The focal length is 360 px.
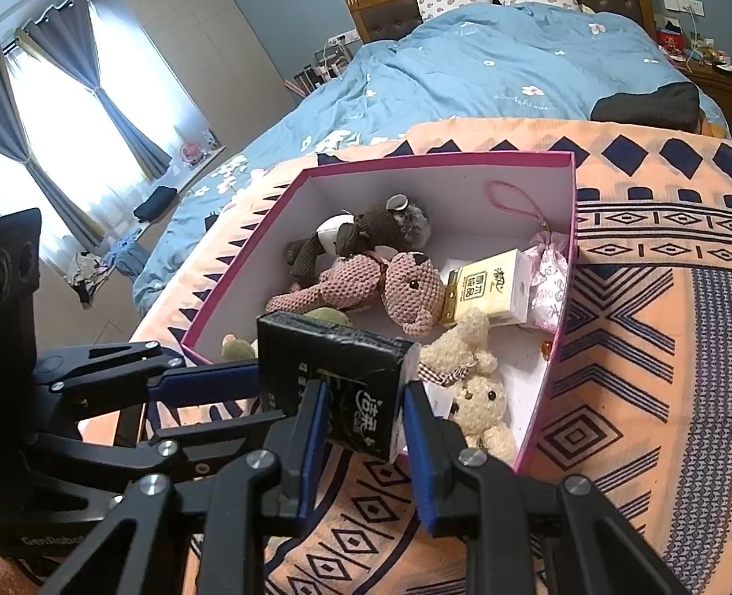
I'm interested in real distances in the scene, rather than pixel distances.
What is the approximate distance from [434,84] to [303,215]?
2.603 ft

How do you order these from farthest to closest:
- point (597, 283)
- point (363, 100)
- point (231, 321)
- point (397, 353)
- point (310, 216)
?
point (363, 100) → point (310, 216) → point (231, 321) → point (597, 283) → point (397, 353)

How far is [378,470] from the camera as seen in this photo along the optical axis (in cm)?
26.0

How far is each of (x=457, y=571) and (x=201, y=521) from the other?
213 millimetres

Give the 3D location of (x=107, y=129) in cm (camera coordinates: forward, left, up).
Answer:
(175.2, 176.1, 115.8)

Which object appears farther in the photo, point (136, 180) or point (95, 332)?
point (136, 180)

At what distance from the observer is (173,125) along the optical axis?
2148 millimetres

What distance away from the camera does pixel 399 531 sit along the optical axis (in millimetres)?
223

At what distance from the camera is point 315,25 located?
77.32 inches

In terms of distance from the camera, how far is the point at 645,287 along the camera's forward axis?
0.24 m

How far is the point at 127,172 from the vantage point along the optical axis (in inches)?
78.06

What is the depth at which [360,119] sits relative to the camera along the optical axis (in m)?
0.94

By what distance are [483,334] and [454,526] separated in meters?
0.19

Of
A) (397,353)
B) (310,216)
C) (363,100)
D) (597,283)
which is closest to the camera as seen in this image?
(397,353)

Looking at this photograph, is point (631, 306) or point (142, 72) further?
point (142, 72)

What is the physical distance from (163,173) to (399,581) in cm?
270.0

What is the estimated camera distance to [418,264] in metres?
0.29

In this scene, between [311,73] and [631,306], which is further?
[311,73]

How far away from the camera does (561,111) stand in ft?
2.22

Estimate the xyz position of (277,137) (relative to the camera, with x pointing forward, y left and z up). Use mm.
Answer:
(1226, 334, 606)

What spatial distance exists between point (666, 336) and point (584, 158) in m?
0.24

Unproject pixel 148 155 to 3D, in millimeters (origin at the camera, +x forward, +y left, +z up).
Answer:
(2032, 1534, 1015)

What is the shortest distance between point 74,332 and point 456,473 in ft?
7.59
